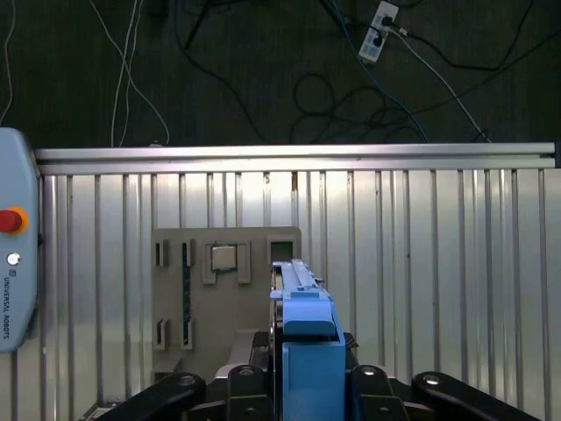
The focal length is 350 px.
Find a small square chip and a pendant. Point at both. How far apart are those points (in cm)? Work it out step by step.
Small square chip: pixel (223, 257), depth: about 47.5 cm
Pendant: pixel (13, 255), depth: about 45.2 cm
Difference across the image: about 27.4 cm
Depth difference = 47.5 - 45.2 = 2.3 cm
Total distance = sqrt(difference across the image^2 + depth difference^2) = sqrt(27.4^2 + 2.3^2) = 27.5 cm
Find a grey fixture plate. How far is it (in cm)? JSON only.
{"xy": [176, 299], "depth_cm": 48.1}
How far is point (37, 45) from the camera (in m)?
1.34
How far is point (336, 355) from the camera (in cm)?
12.0
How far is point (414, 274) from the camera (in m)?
0.50
